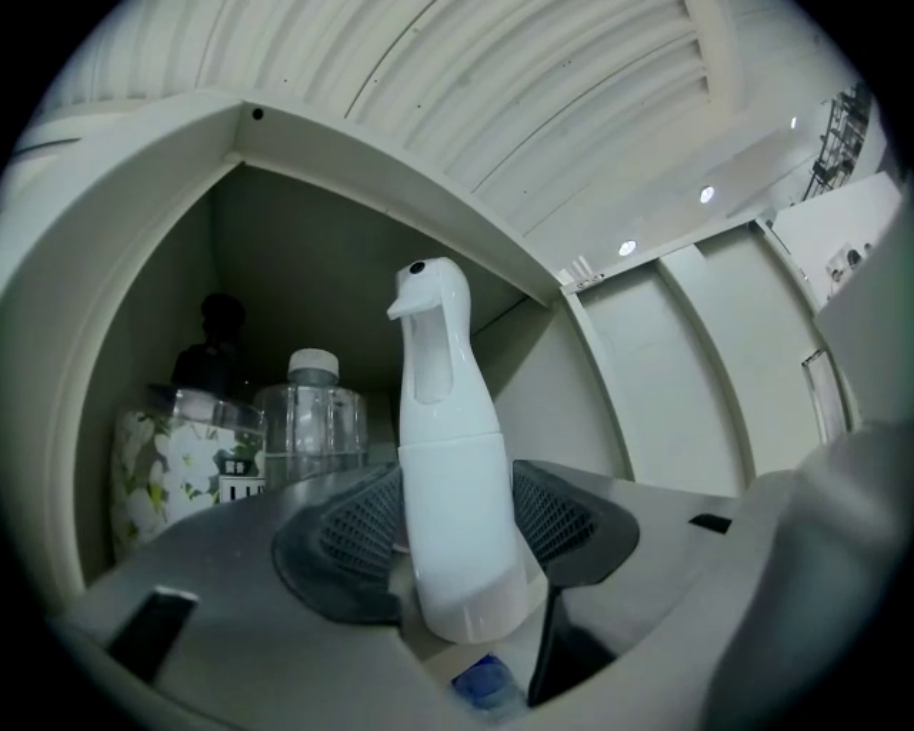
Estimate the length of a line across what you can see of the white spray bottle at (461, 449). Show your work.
Physical size ≈ 4.6 cm
Endpoints: (400, 459), (503, 443)
Size in pixels = √((503 - 400)² + (459 - 443)²) = 104 px
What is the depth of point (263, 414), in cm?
9.5
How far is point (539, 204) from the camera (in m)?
1.112
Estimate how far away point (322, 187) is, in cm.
7.3
